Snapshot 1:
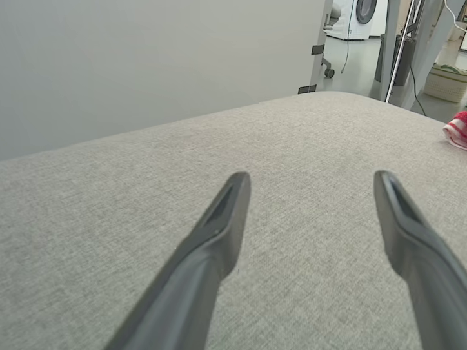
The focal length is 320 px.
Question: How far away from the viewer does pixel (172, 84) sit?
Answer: The z-distance from the camera to pixel (172, 84) is 0.543 m.

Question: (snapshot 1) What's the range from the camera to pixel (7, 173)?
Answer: The distance from the camera to pixel (7, 173) is 0.237 m.

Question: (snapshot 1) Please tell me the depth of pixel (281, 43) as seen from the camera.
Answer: From the lens, pixel (281, 43) is about 0.634 m away.

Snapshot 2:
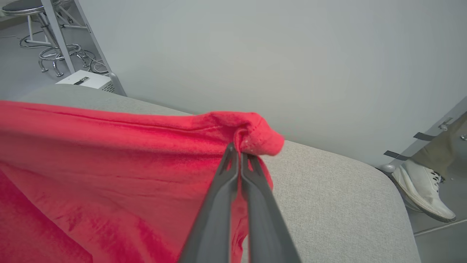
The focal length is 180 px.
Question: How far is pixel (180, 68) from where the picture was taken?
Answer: From the lens, pixel (180, 68) is about 0.650 m away.

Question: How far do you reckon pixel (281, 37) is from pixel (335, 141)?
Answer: distance from pixel (281, 37) to pixel (335, 141) is roughly 0.375 m

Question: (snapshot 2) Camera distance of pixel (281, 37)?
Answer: The z-distance from the camera to pixel (281, 37) is 0.440 m.

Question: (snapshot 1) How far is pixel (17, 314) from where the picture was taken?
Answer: Pixel (17, 314) appears at a camera distance of 0.138 m.

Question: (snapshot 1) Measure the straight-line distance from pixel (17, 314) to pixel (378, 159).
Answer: The 3D distance between pixel (17, 314) and pixel (378, 159) comes to 0.277 m.

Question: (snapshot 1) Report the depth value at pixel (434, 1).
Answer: The z-distance from the camera to pixel (434, 1) is 0.749 m.

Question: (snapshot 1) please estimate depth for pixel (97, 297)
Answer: The range from the camera to pixel (97, 297) is 0.145 m.

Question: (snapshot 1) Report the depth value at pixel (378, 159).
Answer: Seen from the camera, pixel (378, 159) lies at a depth of 0.287 m.

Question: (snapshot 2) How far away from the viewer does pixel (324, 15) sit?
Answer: Pixel (324, 15) sits 0.374 m from the camera.

